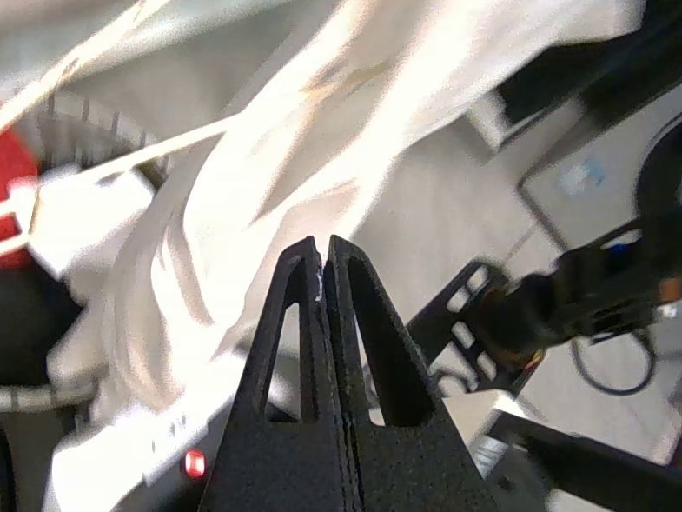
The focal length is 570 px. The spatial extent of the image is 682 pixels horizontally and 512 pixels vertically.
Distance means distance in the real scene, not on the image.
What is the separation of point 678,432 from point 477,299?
1.229 metres

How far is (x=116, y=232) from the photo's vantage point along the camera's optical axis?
0.545 meters

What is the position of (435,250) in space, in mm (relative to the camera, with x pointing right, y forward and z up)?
(215, 1371, 12)

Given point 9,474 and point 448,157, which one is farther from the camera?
point 448,157

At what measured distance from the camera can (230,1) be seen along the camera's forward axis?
1208 millimetres

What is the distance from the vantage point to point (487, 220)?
59.29 inches

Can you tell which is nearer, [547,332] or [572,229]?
[547,332]

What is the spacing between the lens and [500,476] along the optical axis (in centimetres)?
32.6

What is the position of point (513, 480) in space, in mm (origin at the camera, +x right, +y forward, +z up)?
(95, 324, -126)

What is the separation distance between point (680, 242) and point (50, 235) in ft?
1.915

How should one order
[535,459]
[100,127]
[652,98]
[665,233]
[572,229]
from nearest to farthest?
[535,459] < [665,233] < [100,127] < [652,98] < [572,229]

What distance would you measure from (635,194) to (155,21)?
3.738 ft

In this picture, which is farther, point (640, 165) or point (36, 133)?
point (640, 165)

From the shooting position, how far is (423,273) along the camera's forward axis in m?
1.323

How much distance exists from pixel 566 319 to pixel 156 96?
89.8 centimetres

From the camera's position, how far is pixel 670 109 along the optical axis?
1.292 meters

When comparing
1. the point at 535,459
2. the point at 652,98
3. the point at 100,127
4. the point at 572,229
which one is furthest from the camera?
the point at 572,229

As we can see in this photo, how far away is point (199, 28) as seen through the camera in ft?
3.922

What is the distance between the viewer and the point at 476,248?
144.6 cm

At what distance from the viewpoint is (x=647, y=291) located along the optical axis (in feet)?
1.841

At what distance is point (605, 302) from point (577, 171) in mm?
995

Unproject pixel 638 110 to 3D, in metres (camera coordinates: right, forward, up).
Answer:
(0.644, 1.337, 0.317)

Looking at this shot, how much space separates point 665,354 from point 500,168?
68.7 cm
